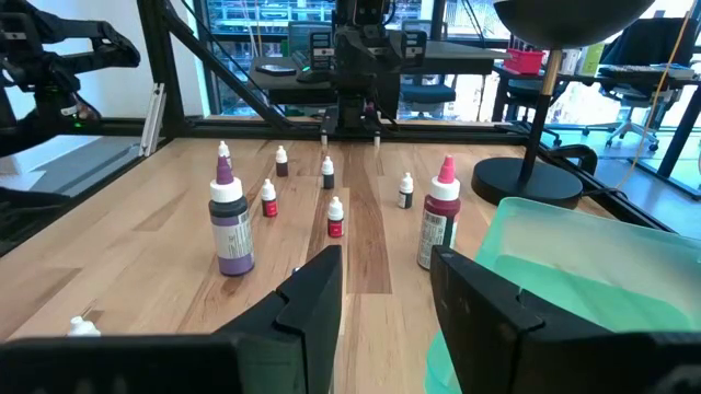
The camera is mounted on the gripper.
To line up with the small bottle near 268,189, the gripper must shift left.
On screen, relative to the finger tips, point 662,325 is lower.
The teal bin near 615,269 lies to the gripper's right.
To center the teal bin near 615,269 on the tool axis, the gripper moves 244 millimetres right and 133 millimetres down.
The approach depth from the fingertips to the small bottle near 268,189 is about 322 millimetres.
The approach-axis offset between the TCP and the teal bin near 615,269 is 206 millimetres.
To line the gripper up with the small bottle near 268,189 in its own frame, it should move 120 millimetres left and 90 millimetres down.
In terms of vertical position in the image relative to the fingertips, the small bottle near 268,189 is further up.
